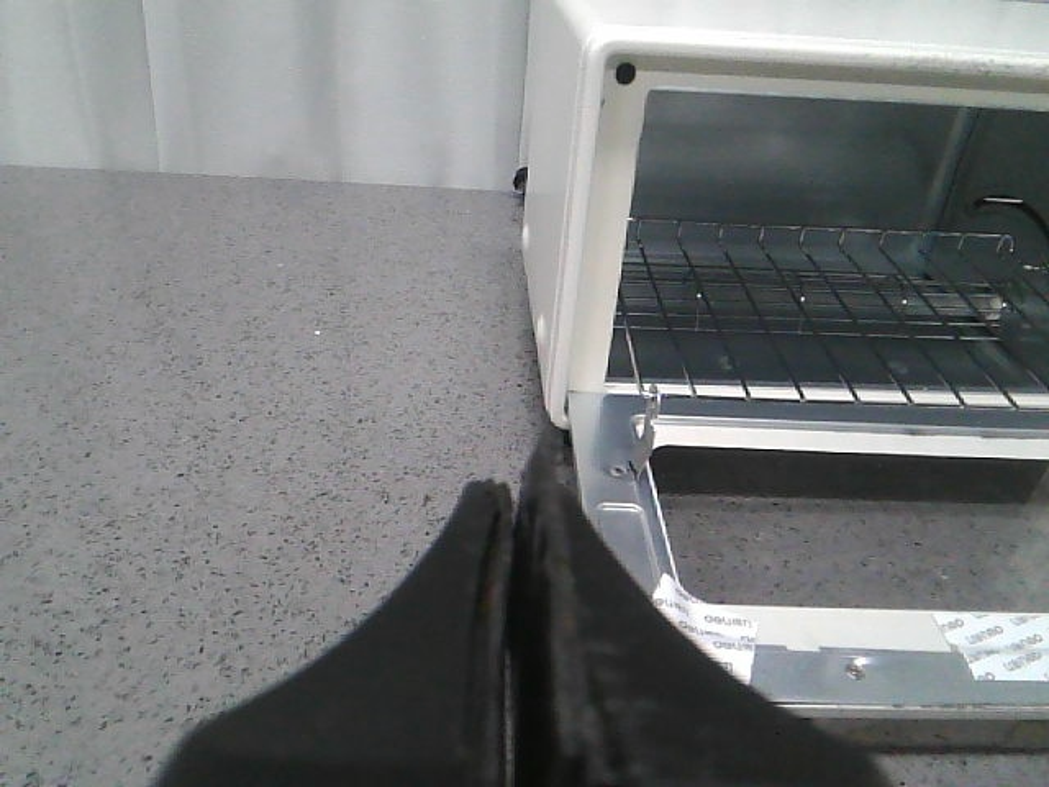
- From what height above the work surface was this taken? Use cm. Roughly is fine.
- 25 centimeters
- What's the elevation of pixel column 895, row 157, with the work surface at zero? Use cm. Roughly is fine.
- 9 centimeters
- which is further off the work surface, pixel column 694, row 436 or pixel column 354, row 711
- Pixel column 354, row 711
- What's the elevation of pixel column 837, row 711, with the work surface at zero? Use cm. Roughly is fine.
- 3 centimeters
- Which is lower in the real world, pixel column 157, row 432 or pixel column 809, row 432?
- Pixel column 157, row 432
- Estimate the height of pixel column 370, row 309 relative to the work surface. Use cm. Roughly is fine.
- 0 centimeters
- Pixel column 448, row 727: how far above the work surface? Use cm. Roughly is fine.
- 20 centimeters
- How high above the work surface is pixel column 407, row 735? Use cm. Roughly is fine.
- 20 centimeters
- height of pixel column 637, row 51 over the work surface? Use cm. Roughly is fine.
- 20 centimeters
